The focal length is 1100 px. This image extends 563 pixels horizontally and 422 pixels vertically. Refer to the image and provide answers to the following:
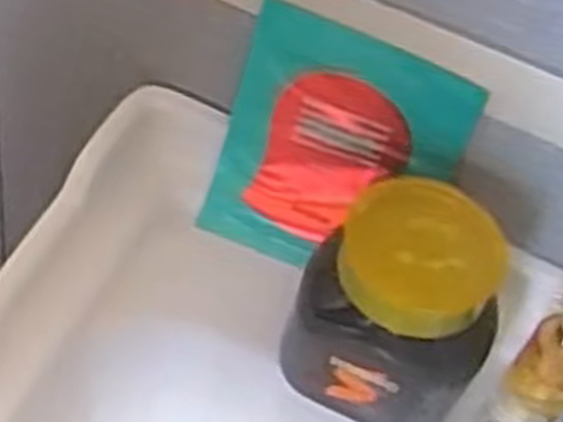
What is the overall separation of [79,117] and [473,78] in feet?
1.037

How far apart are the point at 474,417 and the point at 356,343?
12.0cm

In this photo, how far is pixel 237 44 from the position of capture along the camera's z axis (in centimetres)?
72.3

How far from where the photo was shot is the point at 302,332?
2.214 ft

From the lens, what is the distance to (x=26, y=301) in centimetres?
73.3

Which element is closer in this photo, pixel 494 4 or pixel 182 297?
pixel 494 4

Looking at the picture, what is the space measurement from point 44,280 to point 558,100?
343mm

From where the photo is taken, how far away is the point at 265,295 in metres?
0.736

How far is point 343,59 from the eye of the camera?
698 millimetres

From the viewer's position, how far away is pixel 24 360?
2.417 feet

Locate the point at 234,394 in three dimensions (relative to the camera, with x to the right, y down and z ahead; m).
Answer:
(-0.031, 0.120, 0.726)

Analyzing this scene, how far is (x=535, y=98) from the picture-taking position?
66.2cm

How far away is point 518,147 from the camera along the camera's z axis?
693 millimetres

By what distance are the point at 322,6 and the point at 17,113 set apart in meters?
0.306

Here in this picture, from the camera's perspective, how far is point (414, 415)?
66.0 cm

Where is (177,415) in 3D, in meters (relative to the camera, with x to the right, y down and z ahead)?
(-0.069, 0.136, 0.732)

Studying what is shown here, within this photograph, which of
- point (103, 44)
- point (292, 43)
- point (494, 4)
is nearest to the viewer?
point (494, 4)

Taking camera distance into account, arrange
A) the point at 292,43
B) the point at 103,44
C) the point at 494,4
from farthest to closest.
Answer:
the point at 103,44 > the point at 292,43 > the point at 494,4

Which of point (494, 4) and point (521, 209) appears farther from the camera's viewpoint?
point (521, 209)

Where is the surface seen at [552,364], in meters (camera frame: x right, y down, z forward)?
(0.147, 0.084, 0.630)

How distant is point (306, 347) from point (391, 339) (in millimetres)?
59

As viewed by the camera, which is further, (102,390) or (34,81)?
(34,81)

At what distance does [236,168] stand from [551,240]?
0.208 meters
